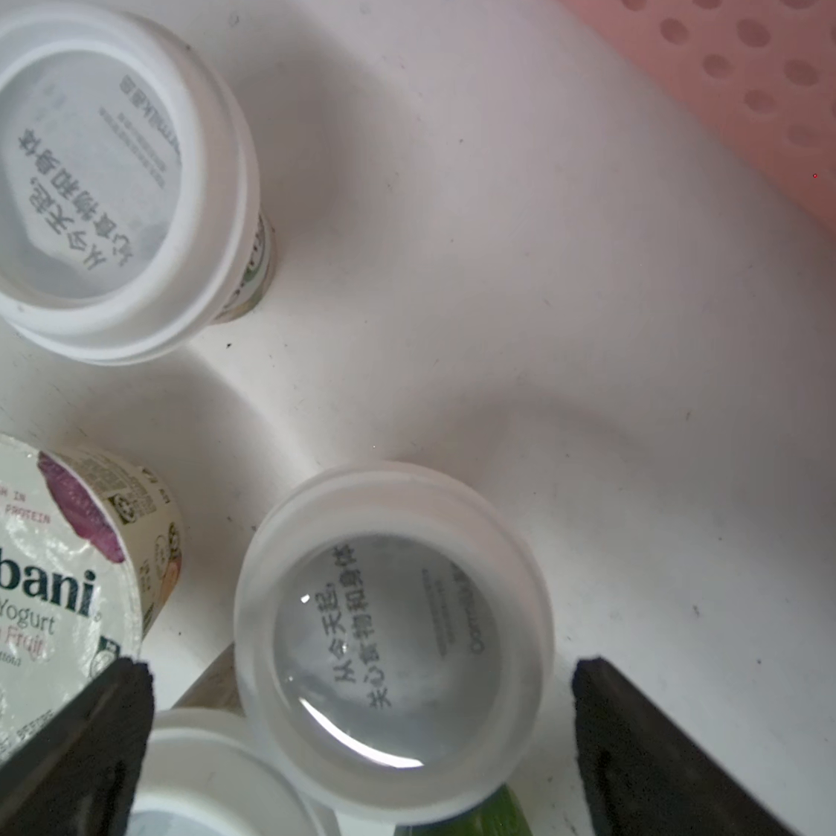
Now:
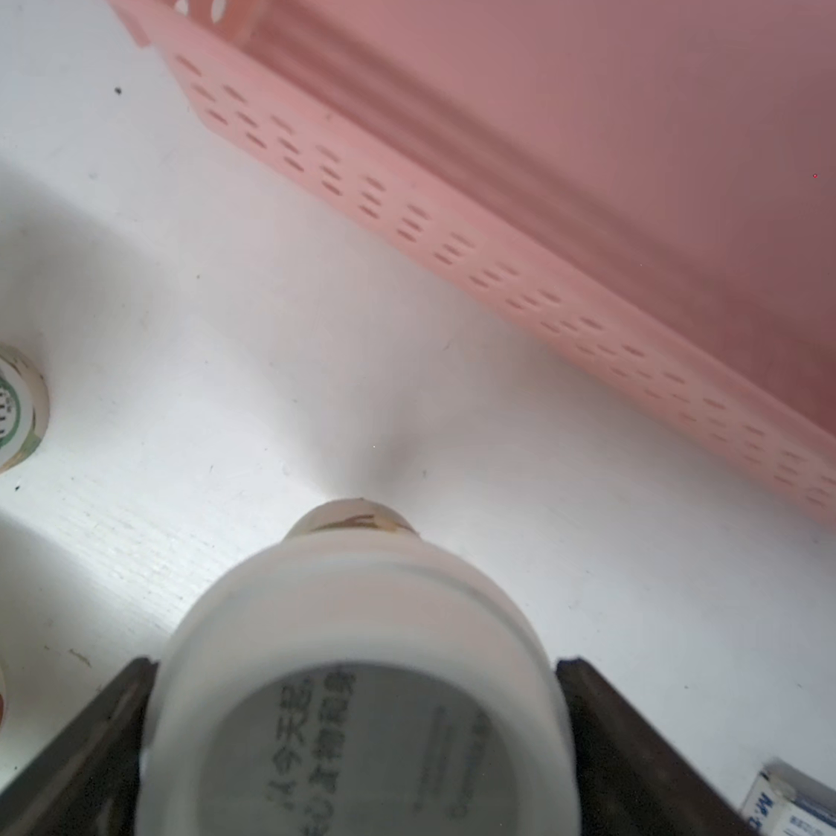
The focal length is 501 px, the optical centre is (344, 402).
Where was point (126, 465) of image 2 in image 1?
[343, 342]
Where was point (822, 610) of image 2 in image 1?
out of view
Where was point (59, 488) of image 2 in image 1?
[270, 354]
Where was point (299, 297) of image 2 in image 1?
[577, 180]
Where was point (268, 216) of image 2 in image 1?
[557, 76]
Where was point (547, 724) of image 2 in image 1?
moved
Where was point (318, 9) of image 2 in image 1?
out of view
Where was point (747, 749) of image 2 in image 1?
out of view
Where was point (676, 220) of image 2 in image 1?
out of view
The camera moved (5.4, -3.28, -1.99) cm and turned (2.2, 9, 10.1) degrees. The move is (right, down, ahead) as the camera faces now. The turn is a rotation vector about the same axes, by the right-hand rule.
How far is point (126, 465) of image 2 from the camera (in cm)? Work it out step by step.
In image 1: (343, 342)
Lens distortion: small
With the camera's turn undone = (343, 342) rotated by (-2.2, -9, -10.1) degrees = (255, 369)
Parallax in x = 255 - 126 = 129 px
Pixels from centre = 255 - 344 = -89 px
Depth = (focal length · move right - pixels from centre · move ahead) / parallax = (501 · 5.4 - (-89) · (-1.99)) / 129 = (2705.4 - 177.11) / 129 = 2528.29 / 129 = 19.6 cm
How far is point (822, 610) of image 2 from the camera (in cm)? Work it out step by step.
In image 1: out of view, so can't triangulate
Depth ≈ 20.9 cm
